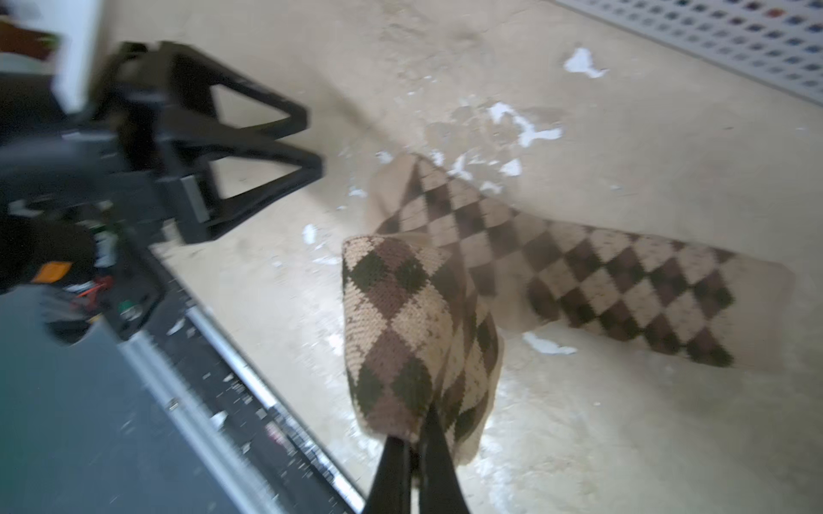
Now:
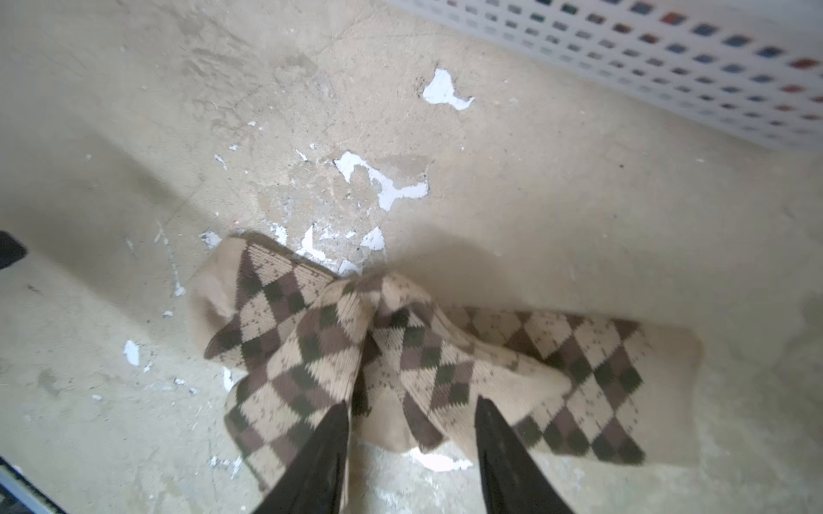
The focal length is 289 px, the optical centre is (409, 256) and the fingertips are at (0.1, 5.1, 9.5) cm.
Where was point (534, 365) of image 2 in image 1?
[639, 276]
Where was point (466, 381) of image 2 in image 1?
[578, 282]
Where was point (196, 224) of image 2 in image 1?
[375, 145]
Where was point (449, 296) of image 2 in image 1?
[570, 215]
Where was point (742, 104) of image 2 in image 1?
out of view
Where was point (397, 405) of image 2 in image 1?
[518, 293]
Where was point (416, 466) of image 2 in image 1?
[526, 346]
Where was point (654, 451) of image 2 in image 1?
[742, 358]
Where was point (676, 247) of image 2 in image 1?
[775, 194]
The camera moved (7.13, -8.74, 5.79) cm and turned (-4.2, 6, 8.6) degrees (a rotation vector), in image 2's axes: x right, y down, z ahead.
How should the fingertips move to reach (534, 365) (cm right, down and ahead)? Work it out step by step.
Match in image 1: (639, 276)
Lens distortion: small
Corrected for the turn = (639, 276) rotated by (4.2, -6, -8.6) degrees = (592, 224)
Disparity in y = 224 - 365 = -141 px
Pixels from centre = 224 - 256 = -32 px
Depth = (focal length * move down - pixels from centre * move ahead) / disparity = (289 * (-8.74) - (-32) * 5.79) / (-141) = (-2525.86 - (-185.28)) / (-141) = -2340.58 / (-141) = 16.6 cm
Right of the camera ~ 7.2 cm
Down from the camera ~ 5.9 cm
From the fingertips = (right, down, depth) - fingertips = (7.2, 5.9, 16.6) - (0.1, 5.1, 9.5) = (7.1, 0.8, 7.1) cm
Between the fingers? no
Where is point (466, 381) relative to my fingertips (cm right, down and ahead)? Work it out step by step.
Match in image 1: (578, 282)
Lens distortion: small
Corrected for the turn = (578, 282) rotated by (4.2, -6, -8.6) degrees = (540, 238)
Disparity in y = 238 - 381 = -143 px
Pixels from centre = 238 - 256 = -18 px
Depth = (focal length * move down - pixels from centre * move ahead) / disparity = (289 * (-8.74) - (-18) * 5.79) / (-143) = (-2525.86 - (-104.22)) / (-143) = -2421.64 / (-143) = 16.9 cm
Right of the camera ~ 3.4 cm
Down from the camera ~ 6.9 cm
From the fingertips = (right, down, depth) - fingertips = (3.4, 6.9, 16.9) - (0.1, 5.1, 9.5) = (3.3, 1.8, 7.4) cm
Between the fingers? no
